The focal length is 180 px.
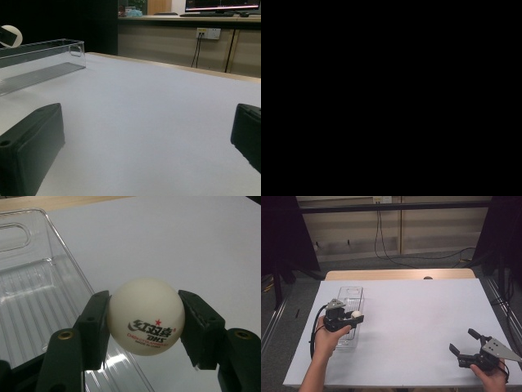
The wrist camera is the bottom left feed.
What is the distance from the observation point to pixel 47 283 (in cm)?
22.5

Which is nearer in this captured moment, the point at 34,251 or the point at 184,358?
the point at 184,358

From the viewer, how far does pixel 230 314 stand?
0.812ft

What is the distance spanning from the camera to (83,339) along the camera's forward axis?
2.94 inches

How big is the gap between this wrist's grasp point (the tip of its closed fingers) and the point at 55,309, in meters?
0.132

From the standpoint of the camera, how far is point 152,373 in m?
0.183

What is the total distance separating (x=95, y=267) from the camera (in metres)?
0.254

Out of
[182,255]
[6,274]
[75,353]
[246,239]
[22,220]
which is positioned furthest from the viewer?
[246,239]

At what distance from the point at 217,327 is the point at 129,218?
1.064 ft

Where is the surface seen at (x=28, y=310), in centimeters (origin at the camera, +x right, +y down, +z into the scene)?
(-11.6, 1.9, 19.9)

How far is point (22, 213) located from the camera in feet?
0.614

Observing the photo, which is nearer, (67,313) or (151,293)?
(151,293)

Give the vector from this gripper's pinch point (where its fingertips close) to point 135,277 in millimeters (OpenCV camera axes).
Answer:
(1, -32, 144)

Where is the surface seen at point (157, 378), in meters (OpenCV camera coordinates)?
(0.027, 0.087, 0.181)

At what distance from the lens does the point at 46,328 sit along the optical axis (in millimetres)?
191

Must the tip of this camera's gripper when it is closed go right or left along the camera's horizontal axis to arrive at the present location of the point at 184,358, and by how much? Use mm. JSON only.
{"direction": "right", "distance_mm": 54}

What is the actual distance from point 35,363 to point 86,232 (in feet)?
0.881

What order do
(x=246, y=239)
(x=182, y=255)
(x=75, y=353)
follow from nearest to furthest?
(x=75, y=353) < (x=182, y=255) < (x=246, y=239)

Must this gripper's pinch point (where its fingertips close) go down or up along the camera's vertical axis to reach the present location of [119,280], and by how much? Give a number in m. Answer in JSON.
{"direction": "up", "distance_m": 0.026}

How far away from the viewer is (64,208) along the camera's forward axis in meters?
0.324

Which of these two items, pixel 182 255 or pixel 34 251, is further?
pixel 182 255

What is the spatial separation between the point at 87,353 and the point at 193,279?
0.235 meters

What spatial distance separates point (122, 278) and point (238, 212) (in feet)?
1.258

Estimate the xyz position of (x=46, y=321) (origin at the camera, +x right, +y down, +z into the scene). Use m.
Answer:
(-0.094, 0.031, 0.195)

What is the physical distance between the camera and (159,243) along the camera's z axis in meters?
0.313

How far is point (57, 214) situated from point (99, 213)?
76mm

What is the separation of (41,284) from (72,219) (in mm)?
150
